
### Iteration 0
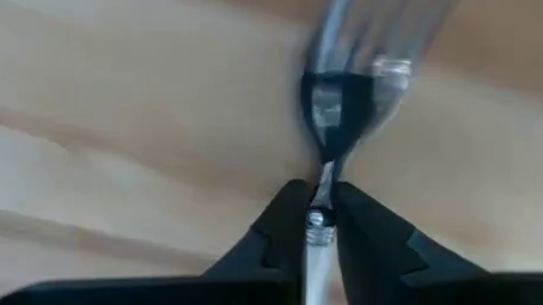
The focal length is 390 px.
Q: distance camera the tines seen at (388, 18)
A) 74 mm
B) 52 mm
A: A)
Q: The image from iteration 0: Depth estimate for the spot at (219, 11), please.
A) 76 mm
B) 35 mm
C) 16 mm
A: A)
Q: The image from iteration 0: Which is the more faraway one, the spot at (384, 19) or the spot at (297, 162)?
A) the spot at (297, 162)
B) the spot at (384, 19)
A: A)

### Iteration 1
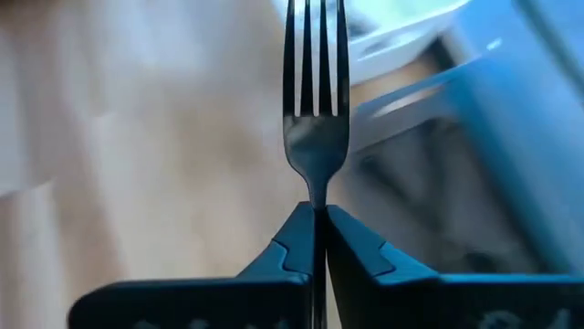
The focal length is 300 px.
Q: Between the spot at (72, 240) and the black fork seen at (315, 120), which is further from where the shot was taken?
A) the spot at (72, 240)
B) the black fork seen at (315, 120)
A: A)
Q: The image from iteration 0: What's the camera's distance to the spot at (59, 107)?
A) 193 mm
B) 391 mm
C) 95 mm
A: C)
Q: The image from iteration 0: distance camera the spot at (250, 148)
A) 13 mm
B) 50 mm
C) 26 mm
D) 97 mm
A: D)
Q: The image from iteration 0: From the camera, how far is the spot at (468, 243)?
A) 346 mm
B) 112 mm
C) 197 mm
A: B)
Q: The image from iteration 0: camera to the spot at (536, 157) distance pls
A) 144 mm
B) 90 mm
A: B)
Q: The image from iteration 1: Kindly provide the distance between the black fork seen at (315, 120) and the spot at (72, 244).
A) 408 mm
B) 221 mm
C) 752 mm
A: B)
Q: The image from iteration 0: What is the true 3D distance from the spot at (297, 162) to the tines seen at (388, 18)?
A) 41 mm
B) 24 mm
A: A)
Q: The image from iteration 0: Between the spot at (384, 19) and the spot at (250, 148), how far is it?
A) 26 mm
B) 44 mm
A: B)
